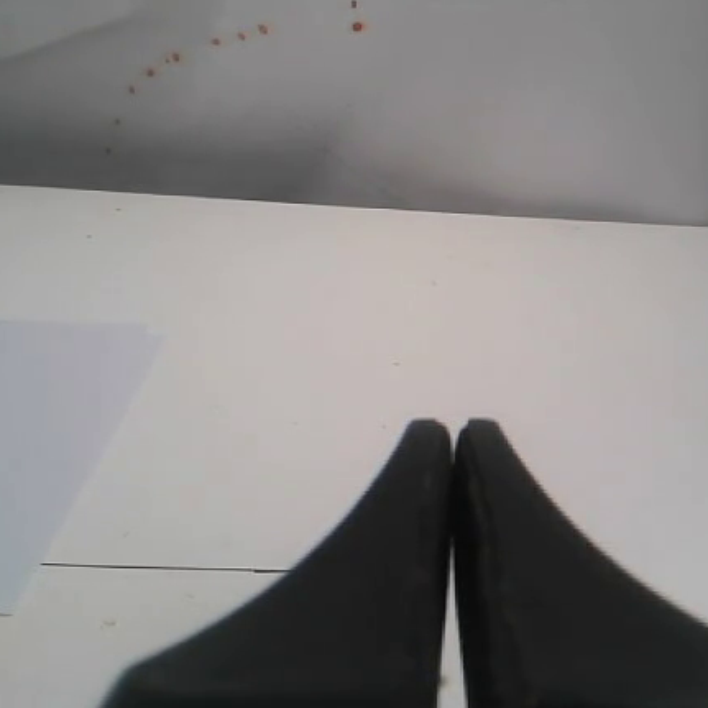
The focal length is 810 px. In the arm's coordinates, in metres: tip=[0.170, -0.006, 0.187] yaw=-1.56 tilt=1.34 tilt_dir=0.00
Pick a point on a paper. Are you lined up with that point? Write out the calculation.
Paper: at (23, 401)
Where the gripper would land if it went straight down: below the image
Error right in the image ≈ -0.216 m
Error up in the image ≈ 0.268 m
Image right, in the arm's axes = (cos(yaw), sin(yaw)) = (cos(-1.56), sin(-1.56)) = (0.011, -1.000)
Image up, in the arm's axes = (-sin(yaw), cos(yaw)) = (1.000, 0.011)
Move = error right × image right + error up × image up = -0.216 × (0.011, -1.000) + 0.268 × (1.000, 0.011) = (0.266, 0.219) m
Target = tip + move = (0.170, -0.006) + (0.266, 0.219) = (0.436, 0.213) m
Length of the move = √(0.266² + 0.219²) = 0.345 m
Lined up (within 0.02 m)? 0.345 ≥ 0.02, so no
